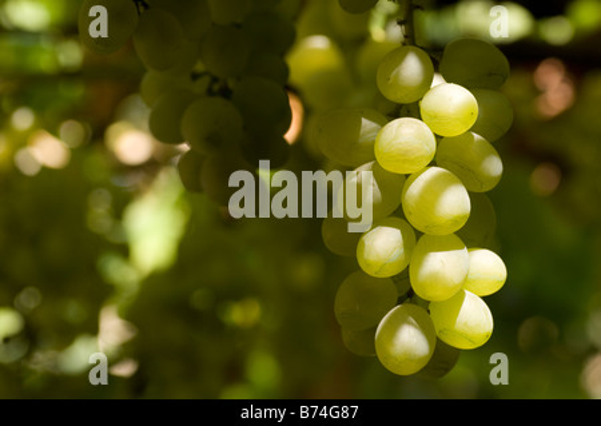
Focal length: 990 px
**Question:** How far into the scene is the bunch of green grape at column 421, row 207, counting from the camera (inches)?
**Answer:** Somewhere near 11.2 in.

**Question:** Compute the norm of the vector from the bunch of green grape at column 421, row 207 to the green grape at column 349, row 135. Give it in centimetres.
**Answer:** The distance is about 3.5 cm.

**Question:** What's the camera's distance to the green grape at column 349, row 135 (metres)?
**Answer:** The green grape at column 349, row 135 sits about 0.303 m away.

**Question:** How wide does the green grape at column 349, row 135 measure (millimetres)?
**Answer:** I'd say 18 mm.

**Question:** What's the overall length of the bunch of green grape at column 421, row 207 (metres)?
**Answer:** around 0.098 m

